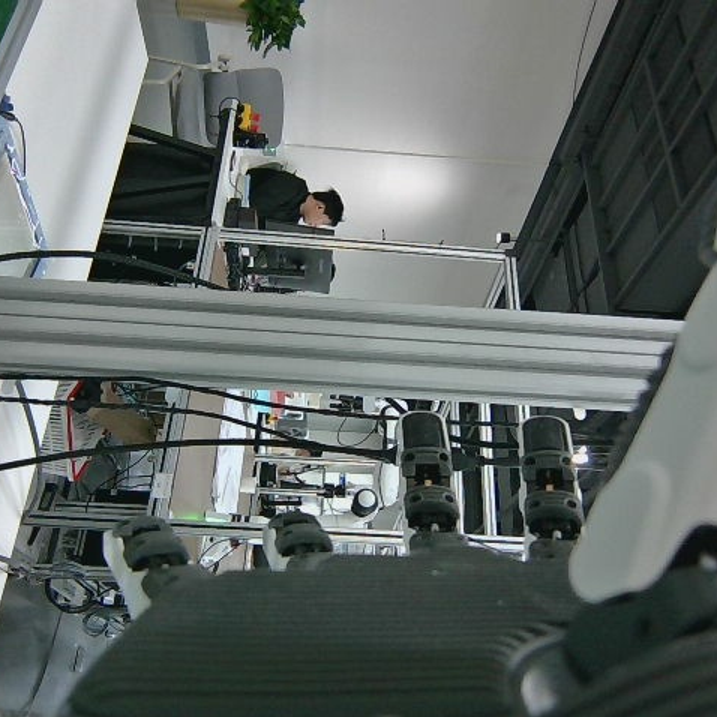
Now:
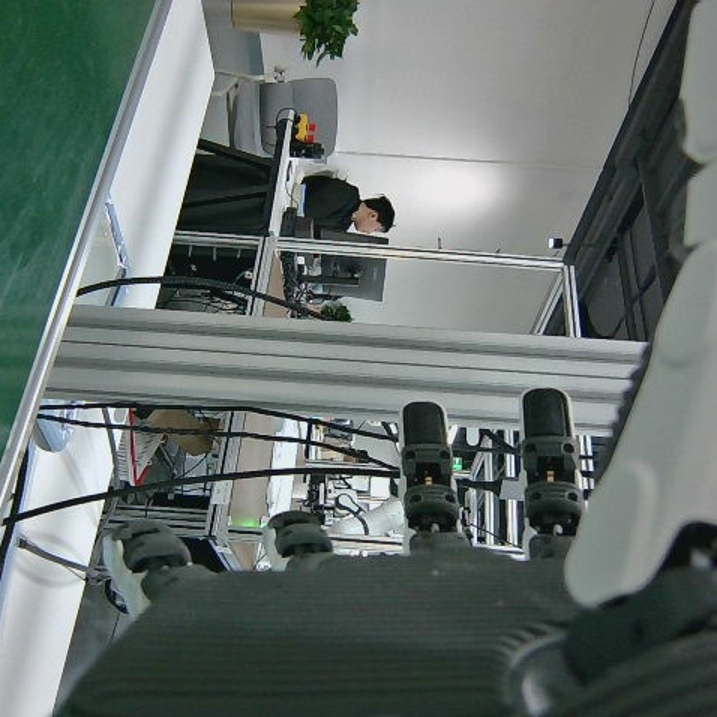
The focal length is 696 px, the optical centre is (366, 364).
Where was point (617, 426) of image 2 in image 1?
moved
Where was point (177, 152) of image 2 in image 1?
[107, 135]
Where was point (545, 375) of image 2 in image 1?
[442, 344]
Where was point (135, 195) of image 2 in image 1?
[58, 177]
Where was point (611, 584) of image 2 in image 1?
moved
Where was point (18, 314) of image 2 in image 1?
out of view
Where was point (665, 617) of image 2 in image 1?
on the gripper
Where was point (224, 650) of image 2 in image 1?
on the gripper
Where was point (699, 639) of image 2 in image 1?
on the gripper
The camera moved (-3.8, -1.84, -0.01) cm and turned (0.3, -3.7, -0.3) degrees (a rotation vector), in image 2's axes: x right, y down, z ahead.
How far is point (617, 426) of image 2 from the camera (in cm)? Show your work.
Match in image 1: it moved, so can't triangulate
Depth by eye: about 16.8 cm
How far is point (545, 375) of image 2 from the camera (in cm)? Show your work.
Match in image 1: (442, 344)
Lens distortion: small
Without the rotation = (442, 344) rotated by (-0.3, 3.7, 0.3) degrees = (488, 348)
Shift in x = 488 - 545 = -57 px
Pixels from centre = 488 - 366 = 122 px
Depth = (focal length * move right - pixels from centre * move ahead) / shift = (696 * (-3.8) - 122 * (-0.01)) / (-57) = (-2644.8 - (-1.22)) / (-57) = -2643.58 / (-57) = 46.4 cm
